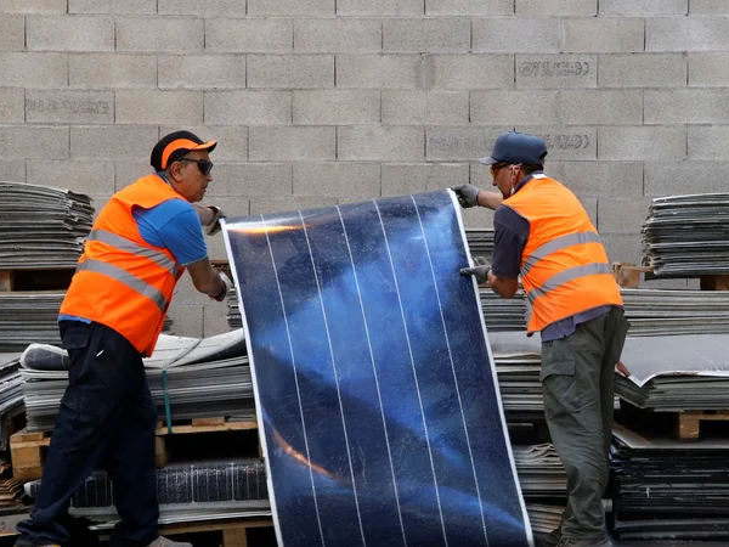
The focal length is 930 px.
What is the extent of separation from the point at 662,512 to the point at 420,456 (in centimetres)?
138

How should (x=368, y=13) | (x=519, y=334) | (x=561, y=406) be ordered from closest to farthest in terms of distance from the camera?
(x=561, y=406), (x=519, y=334), (x=368, y=13)

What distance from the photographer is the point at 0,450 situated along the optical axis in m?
4.98

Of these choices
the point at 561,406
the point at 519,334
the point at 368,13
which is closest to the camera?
the point at 561,406

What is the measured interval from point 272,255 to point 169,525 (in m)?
1.47

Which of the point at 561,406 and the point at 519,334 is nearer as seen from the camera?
the point at 561,406

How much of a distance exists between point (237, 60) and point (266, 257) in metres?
3.55

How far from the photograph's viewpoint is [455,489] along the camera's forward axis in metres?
4.53

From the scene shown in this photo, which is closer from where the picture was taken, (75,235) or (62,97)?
(75,235)

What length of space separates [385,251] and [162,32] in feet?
13.1

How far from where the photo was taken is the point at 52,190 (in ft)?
20.9

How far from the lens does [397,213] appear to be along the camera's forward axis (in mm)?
5032

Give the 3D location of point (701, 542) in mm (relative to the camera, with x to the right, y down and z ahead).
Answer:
(1743, 1391, 4833)

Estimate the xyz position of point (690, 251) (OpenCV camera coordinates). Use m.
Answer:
(2.26, -0.16, 6.48)

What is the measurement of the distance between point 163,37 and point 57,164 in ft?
4.63

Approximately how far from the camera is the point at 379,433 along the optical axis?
4613 millimetres

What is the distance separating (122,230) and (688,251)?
3.96 meters

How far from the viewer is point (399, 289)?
4836 millimetres

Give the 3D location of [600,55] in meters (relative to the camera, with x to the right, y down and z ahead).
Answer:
(2.00, -1.85, 7.91)

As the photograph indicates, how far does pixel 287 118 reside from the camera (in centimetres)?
796

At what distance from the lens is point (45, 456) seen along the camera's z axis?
15.6 ft

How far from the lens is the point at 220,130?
799 centimetres
